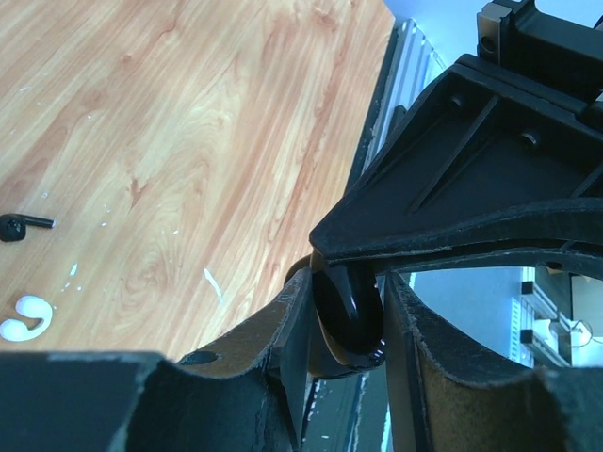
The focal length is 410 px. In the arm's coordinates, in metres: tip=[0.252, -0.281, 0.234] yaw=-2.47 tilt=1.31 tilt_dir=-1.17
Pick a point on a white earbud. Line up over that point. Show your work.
White earbud: at (32, 306)
Going straight down, the gripper lands at: (348, 277)
Error right in the picture ≈ -0.064 m
Error up in the picture ≈ 0.000 m
Picture right, in the arm's axes = (cos(yaw), sin(yaw)) = (cos(-2.47), sin(-2.47)) = (-0.783, -0.622)
Picture up, in the arm's axes = (-sin(yaw), cos(yaw)) = (0.622, -0.783)
Move = error right × picture right + error up × picture up = -0.064 × (-0.783, -0.622) + 0.000 × (0.622, -0.783) = (0.050, 0.040) m
New position = tip + move = (0.252, -0.281) + (0.050, 0.040) = (0.302, -0.241) m
Length of the move = √(0.050² + 0.040²) = 0.064 m
Lined up to begin with (within 0.02 m)? 0.064 ≥ 0.02, so no
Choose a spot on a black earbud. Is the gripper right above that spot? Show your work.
Black earbud: at (10, 223)
Going straight down, the gripper lands at: (348, 277)
Error right in the picture ≈ -0.085 m
Error up in the picture ≈ 0.049 m
Picture right, in the arm's axes = (cos(yaw), sin(yaw)) = (cos(-2.47), sin(-2.47)) = (-0.783, -0.622)
Picture up, in the arm's axes = (-sin(yaw), cos(yaw)) = (0.622, -0.783)
Move = error right × picture right + error up × picture up = -0.085 × (-0.783, -0.622) + 0.049 × (0.622, -0.783) = (0.097, 0.015) m
New position = tip + move = (0.252, -0.281) + (0.097, 0.015) = (0.349, -0.266) m
Length of the move = √(0.097² + 0.015²) = 0.098 m
Lined up (within 0.02 m)? 0.098 ≥ 0.02, so no
